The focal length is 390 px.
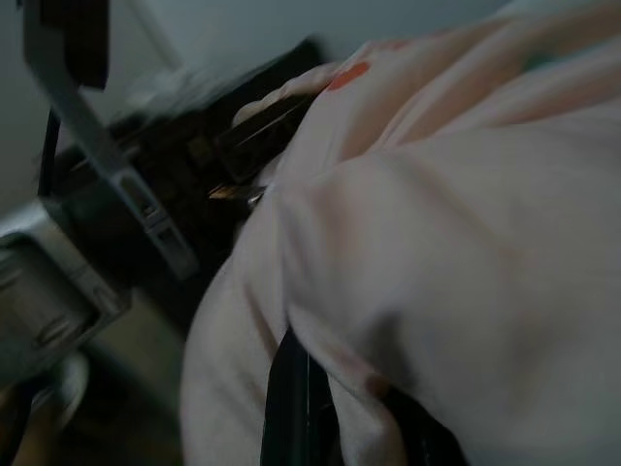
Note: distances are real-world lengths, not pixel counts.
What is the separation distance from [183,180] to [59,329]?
0.07 metres

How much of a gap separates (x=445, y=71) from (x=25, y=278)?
0.14m

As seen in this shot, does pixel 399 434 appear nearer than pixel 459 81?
Yes

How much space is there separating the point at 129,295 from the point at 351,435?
0.11m

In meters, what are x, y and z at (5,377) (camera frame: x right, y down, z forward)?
(-0.103, 0.050, 0.132)

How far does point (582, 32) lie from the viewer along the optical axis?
88mm

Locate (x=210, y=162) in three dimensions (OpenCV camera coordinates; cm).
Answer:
(-3.7, -2.5, 14.5)

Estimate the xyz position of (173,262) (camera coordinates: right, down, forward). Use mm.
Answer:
(-48, 12, 138)

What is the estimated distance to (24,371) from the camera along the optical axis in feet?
0.44

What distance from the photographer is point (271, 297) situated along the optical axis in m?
0.09

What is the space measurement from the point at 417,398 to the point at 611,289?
0.04m

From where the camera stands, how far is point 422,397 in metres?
0.06

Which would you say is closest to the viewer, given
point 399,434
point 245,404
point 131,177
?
point 399,434

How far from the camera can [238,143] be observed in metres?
0.15

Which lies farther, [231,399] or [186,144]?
[186,144]

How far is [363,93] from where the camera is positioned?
0.340 ft

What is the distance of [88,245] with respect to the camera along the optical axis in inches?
5.41

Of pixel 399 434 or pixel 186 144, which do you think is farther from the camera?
pixel 186 144

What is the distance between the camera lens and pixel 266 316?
92 millimetres

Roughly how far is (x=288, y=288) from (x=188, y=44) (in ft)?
3.05

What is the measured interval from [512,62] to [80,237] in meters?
0.14

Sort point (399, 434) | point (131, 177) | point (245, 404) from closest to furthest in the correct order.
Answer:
1. point (399, 434)
2. point (245, 404)
3. point (131, 177)

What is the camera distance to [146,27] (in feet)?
2.92
